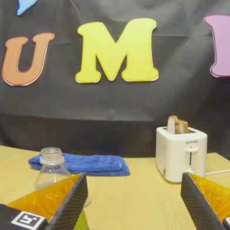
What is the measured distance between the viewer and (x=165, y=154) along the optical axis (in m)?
0.533

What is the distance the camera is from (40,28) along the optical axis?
34.23 inches

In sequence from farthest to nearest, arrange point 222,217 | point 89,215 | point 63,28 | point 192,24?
point 63,28
point 192,24
point 89,215
point 222,217

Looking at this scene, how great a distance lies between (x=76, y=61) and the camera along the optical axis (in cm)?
81.1

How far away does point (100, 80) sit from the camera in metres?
0.782

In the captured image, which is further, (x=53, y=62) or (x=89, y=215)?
(x=53, y=62)

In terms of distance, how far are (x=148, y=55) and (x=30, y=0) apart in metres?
0.902

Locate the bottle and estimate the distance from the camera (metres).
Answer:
(51, 169), 0.225 metres

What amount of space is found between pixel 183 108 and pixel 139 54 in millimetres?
310

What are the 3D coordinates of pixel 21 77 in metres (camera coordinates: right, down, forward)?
(-0.489, -0.205, 0.876)

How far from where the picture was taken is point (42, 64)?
850mm

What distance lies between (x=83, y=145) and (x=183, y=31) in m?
0.714

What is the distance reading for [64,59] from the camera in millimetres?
825

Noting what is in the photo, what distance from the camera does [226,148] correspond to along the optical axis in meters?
0.671

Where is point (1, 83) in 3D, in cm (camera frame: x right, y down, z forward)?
(-64.6, -17.5, 90.8)

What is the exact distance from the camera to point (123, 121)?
0.760 m

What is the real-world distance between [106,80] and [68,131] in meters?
0.307

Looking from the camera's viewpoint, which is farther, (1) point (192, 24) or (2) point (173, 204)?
(1) point (192, 24)
